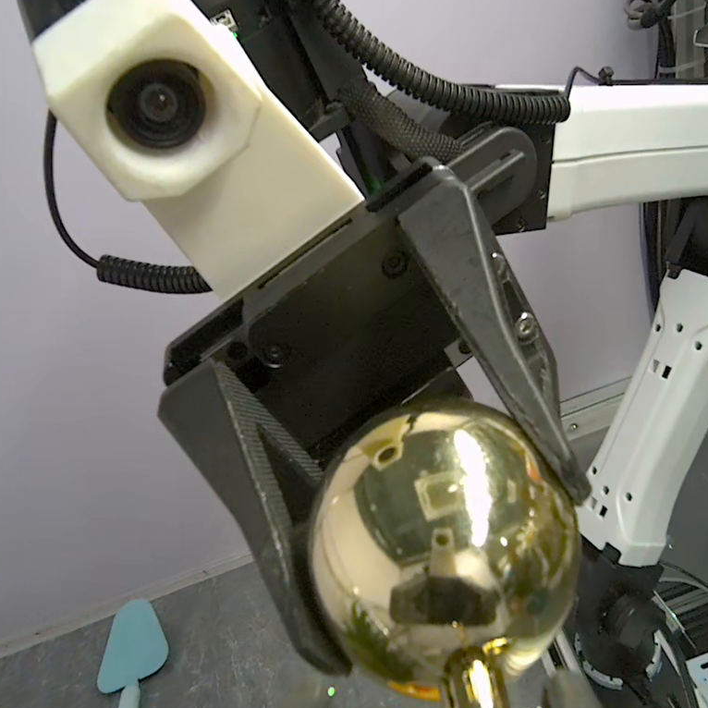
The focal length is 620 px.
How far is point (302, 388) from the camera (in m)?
0.168
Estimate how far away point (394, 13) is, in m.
0.564
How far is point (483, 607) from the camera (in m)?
0.102
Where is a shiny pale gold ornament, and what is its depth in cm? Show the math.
Position in the image: (444, 530)
Edges: (338, 458), (548, 643)
Span in pixels = √((548 − 338)² + (643 − 458)²) = 280 px
True span ≈ 4.8 cm
Depth = focal length × true span / span in pixels = 620 × 4.8 / 280 = 10.6 cm
